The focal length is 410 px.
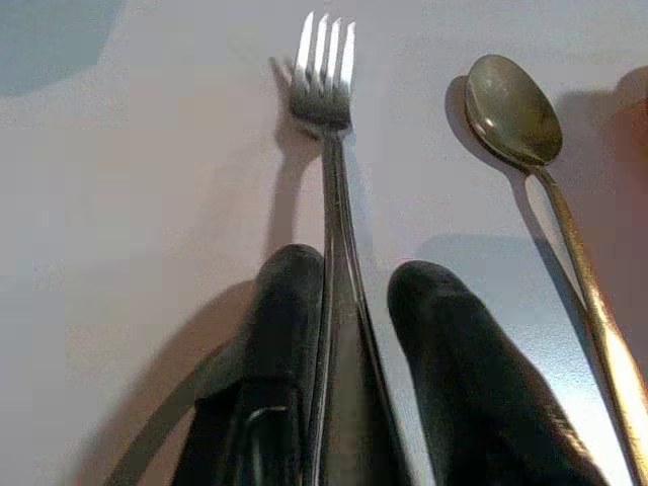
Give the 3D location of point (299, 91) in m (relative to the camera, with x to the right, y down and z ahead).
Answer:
(-0.011, -0.054, 0.148)

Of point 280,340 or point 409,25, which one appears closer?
point 280,340

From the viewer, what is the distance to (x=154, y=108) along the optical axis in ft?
0.47

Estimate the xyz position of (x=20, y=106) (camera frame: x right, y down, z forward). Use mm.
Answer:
(-103, -45, 137)

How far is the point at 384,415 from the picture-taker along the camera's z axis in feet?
0.27

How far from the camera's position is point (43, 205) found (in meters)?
0.12

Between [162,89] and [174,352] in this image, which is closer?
[174,352]

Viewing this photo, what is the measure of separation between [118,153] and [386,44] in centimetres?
12.0

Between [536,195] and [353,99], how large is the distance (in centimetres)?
7.4

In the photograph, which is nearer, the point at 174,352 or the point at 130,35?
the point at 174,352

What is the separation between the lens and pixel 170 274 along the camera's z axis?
110 mm

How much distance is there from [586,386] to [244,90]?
5.69 inches

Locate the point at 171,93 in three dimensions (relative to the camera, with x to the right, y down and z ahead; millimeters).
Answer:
(-57, -54, 148)

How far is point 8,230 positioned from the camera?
0.11 metres

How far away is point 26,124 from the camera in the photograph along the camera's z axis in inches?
5.22

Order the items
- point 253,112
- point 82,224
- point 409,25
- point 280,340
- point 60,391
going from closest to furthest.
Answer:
point 280,340
point 60,391
point 82,224
point 253,112
point 409,25

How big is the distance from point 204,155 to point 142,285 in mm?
48

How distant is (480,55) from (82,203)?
17.2 centimetres

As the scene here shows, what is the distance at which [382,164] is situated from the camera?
0.461 ft

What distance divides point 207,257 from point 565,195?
12.2 centimetres

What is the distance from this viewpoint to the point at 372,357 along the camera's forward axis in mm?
92

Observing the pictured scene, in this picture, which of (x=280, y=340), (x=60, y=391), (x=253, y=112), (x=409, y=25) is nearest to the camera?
(x=280, y=340)

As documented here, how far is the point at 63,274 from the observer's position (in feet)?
0.35
